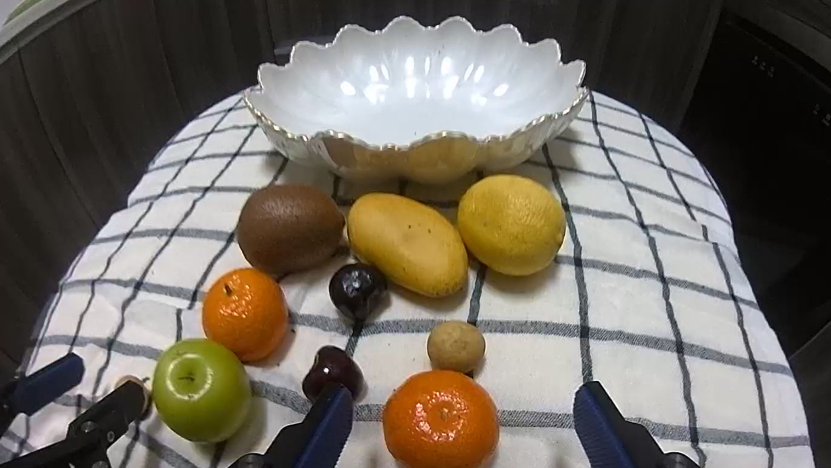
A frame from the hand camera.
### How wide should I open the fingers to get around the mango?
0.046 m

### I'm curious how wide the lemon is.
0.061 m

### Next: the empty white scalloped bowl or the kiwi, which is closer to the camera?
The kiwi

